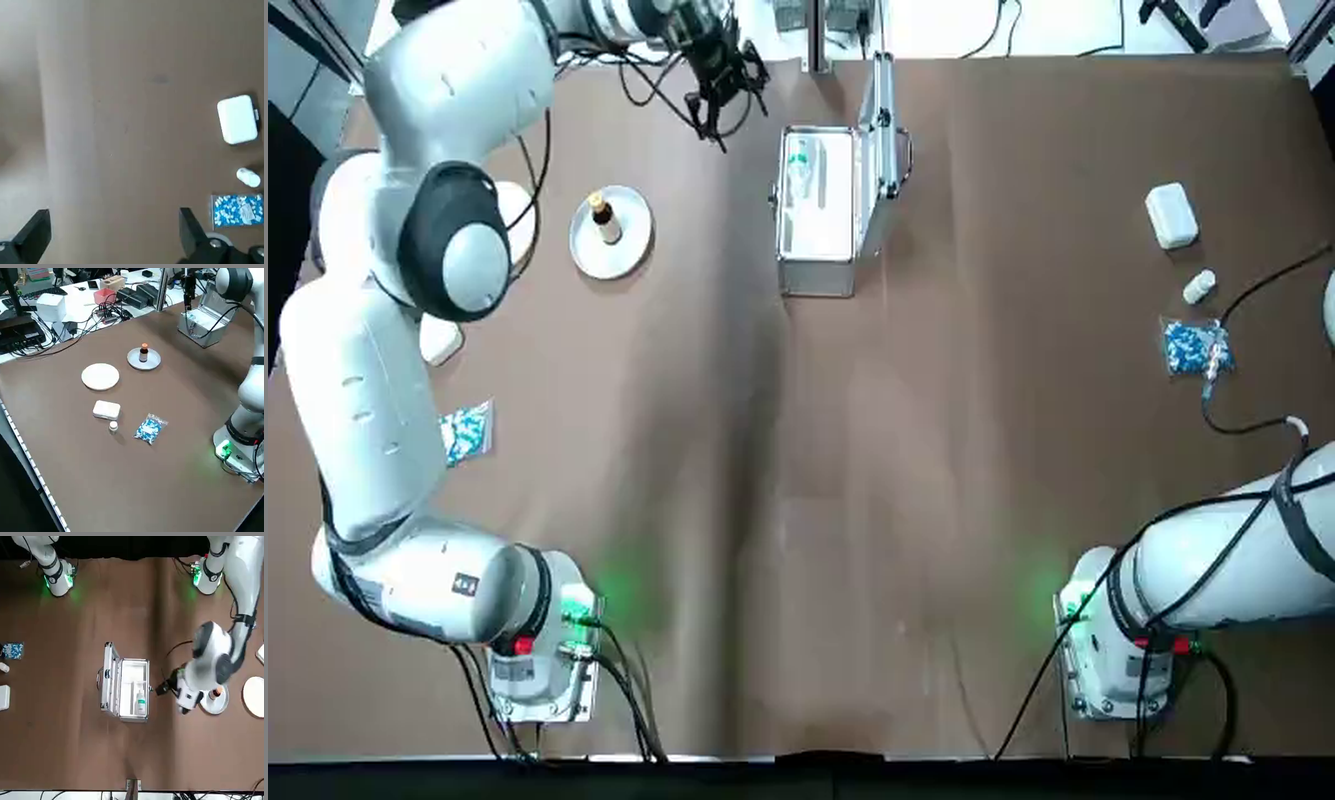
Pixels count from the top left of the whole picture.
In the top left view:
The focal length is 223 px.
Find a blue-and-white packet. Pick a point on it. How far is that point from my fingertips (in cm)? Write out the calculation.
Where the fingertips would meet: at (116, 210), depth ≈ 15.6 cm
Blue-and-white packet: at (237, 210), depth ≈ 56.5 cm
Forward = object depth - fingertip depth = 56.5 - 15.6 = 40.9 cm
Right of the fingertips ≈ 28.6 cm
Down from the fingertips ≈ 14.7 cm
Total distance = √(forward² + right² + down²) = √(40.9² + 28.6² + 14.7²) = 52.0 cm
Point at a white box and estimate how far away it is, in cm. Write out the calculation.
Position in the image: (238, 119)
Edges: (235, 95), (245, 142)
Size in the image = √((245 - 235)² + (142 - 95)²) = 48 px
Physical size ≈ 11.5 cm
Distance = focal length · physical size / size in the image = 223 · 11.5 / 48 = 53.4 cm
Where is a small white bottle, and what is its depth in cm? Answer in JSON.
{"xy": [248, 177], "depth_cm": 52.1}
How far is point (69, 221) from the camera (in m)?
0.595
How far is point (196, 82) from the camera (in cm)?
55.0
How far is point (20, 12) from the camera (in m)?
0.550
